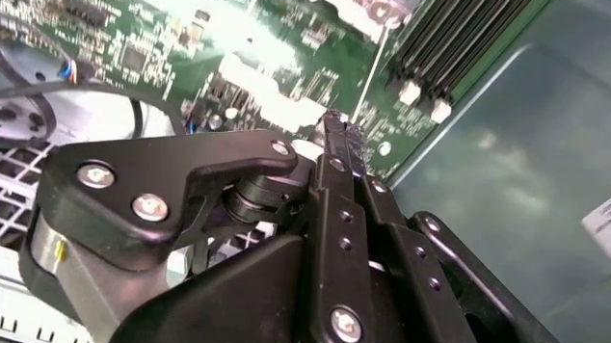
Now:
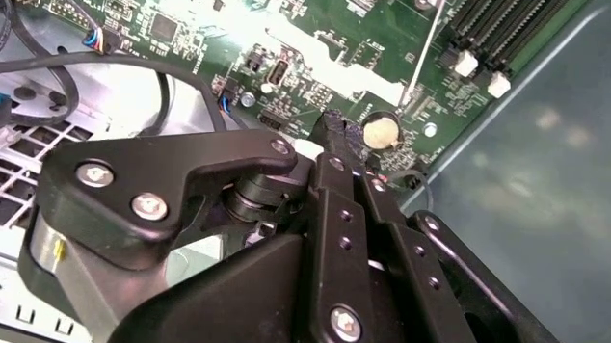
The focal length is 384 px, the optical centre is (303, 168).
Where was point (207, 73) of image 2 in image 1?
[176, 99]
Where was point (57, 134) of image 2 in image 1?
[37, 154]
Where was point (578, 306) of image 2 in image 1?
hidden
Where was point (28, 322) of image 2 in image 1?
[11, 331]
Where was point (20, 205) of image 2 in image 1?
[1, 224]
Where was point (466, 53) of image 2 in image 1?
[411, 82]
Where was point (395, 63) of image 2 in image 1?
[349, 89]
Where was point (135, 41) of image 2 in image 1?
[108, 71]
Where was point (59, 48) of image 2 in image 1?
[37, 75]
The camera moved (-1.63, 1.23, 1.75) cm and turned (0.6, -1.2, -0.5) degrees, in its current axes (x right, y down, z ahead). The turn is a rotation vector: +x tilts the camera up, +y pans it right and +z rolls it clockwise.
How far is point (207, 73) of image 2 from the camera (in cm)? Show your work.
Match in image 1: (176, 99)
Lens distortion: small
With the camera's turn undone = (176, 99) rotated by (-0.6, 1.2, 0.5) degrees = (186, 103)
Parallax in y = 103 - 73 = 30 px
Pixels from centre = 103 - 168 = -65 px
Depth = (focal length * move down - pixels from centre * move ahead) / parallax = (384 * 1.23 - (-65) * 1.75) / 30 = (472.32 - (-113.75)) / 30 = 586.07 / 30 = 19.5 cm
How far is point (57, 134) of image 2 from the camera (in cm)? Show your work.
Match in image 1: (37, 154)
Lens distortion: small
With the camera's turn undone = (37, 154) rotated by (-0.6, 1.2, 0.5) degrees = (49, 156)
Parallax in y = 156 - 134 = 22 px
Pixels from centre = 156 - 168 = -12 px
Depth = (focal length * move down - pixels from centre * move ahead) / parallax = (384 * 1.23 - (-12) * 1.75) / 22 = (472.32 - (-21)) / 22 = 493.32 / 22 = 22.4 cm
